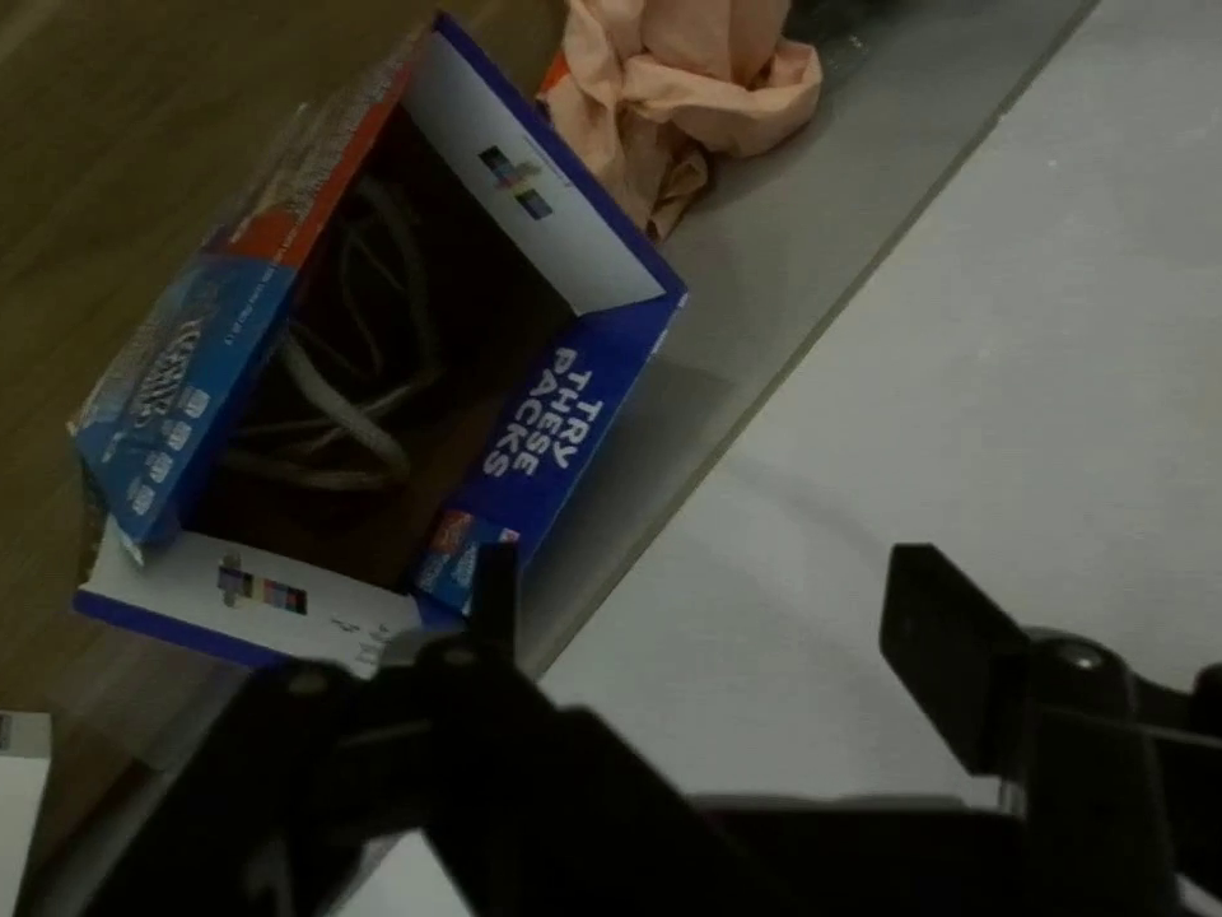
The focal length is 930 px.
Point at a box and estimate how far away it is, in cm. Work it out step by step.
Pixel: (259, 568)
Endpoints: (180, 642), (562, 144)
Size in pixels = sqrt((562 - 180)^2 + (642 - 144)^2) = 628 px
Physical size: about 25.8 cm
Depth = focal length * physical size / size in pixels = 930 * 25.8 / 628 = 38.2 cm
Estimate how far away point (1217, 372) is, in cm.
32.3
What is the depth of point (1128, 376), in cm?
34.5
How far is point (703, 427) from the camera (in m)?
0.497
